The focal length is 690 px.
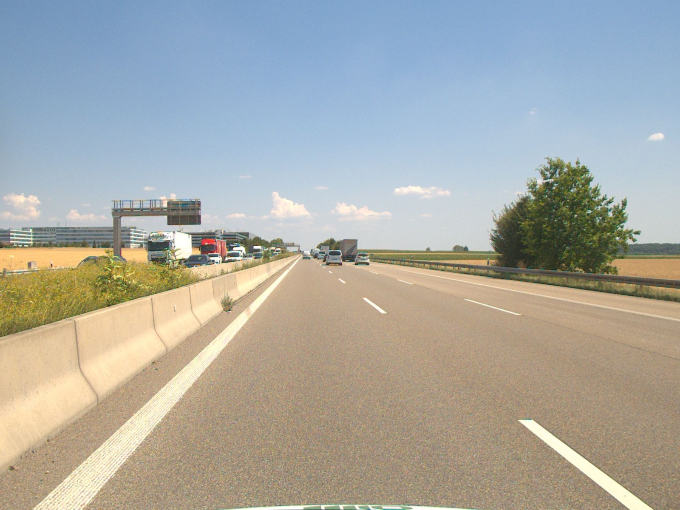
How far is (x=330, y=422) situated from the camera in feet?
20.9

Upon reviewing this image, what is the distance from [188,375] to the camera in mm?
8557

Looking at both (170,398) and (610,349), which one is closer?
(170,398)

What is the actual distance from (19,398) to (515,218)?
51.8m

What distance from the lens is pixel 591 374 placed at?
9098 mm

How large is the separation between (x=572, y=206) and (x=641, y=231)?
22.8 feet

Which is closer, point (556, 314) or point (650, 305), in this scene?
point (556, 314)

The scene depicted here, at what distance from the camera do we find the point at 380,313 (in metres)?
17.5

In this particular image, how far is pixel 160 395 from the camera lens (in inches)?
289

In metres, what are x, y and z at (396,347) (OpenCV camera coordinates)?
(0.93, 1.46, 11.37)

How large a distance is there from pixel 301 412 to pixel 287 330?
700cm

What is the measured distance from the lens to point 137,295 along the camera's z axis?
10221 mm

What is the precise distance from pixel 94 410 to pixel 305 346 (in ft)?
16.6

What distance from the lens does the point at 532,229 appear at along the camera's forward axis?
4724 cm

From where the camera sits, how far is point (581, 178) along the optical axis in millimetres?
45836

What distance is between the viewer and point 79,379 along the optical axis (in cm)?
662

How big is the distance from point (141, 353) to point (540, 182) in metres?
41.3

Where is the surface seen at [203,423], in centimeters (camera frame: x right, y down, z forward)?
(-123, 145, 617)

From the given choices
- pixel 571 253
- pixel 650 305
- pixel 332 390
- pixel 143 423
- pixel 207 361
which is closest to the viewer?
pixel 143 423

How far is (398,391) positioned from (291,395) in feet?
4.03

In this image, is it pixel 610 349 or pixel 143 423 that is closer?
pixel 143 423

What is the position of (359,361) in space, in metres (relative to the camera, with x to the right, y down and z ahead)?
(0.28, 1.45, 9.81)

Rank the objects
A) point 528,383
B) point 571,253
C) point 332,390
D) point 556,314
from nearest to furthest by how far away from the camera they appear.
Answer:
point 332,390
point 528,383
point 556,314
point 571,253
